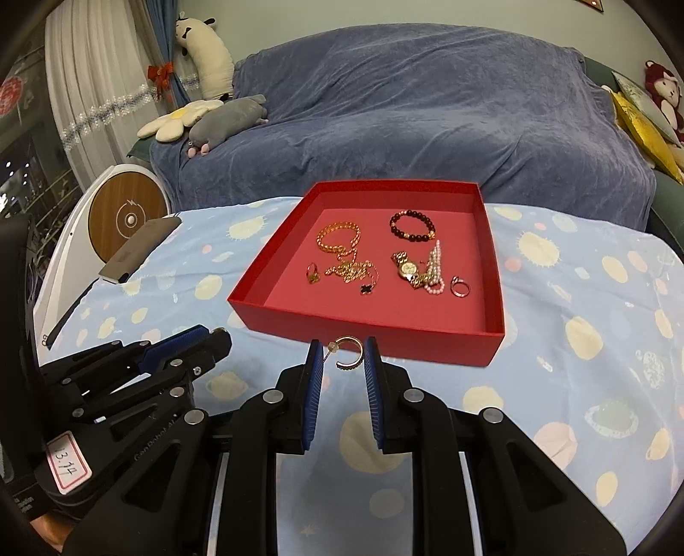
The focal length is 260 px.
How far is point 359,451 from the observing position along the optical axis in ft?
0.54

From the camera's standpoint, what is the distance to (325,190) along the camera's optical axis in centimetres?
38.8

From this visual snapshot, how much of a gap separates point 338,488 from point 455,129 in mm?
874

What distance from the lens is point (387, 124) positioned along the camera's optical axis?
2.451ft

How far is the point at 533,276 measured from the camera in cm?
23.6

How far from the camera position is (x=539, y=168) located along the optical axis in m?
0.58

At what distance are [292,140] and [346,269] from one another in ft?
2.45

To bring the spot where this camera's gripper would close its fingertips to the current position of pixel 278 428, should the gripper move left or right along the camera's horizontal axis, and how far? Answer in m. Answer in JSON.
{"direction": "left", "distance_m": 0.020}

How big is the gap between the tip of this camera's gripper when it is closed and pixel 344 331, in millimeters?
75

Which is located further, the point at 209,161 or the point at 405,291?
the point at 209,161

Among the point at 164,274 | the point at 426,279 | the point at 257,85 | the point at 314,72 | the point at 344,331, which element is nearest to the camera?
the point at 344,331

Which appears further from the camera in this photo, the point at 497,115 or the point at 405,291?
the point at 497,115

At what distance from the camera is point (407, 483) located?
0.14 metres

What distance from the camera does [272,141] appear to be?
2.839ft

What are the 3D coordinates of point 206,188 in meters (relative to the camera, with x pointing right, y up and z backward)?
(-0.590, 0.388, -0.990)

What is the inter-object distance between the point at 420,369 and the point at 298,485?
0.446 feet

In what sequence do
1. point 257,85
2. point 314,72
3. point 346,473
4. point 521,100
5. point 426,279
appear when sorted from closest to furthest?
1. point 346,473
2. point 426,279
3. point 521,100
4. point 314,72
5. point 257,85

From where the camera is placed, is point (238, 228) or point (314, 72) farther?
point (314, 72)

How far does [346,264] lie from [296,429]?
250 millimetres

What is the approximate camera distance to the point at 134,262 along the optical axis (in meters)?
0.41

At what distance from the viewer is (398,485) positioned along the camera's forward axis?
0.14 metres

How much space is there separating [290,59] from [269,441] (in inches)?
64.54

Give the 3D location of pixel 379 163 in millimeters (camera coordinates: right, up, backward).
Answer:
(116, 354, -758)

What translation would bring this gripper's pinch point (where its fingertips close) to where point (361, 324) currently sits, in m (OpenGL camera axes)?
(0.013, 0.003, -0.060)

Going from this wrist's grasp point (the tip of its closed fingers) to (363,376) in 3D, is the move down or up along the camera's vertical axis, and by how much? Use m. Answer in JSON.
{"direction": "down", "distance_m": 0.046}

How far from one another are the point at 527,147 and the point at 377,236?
67.3 centimetres

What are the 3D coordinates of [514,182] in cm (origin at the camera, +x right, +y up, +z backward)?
(52.3, 29.0, -63.8)
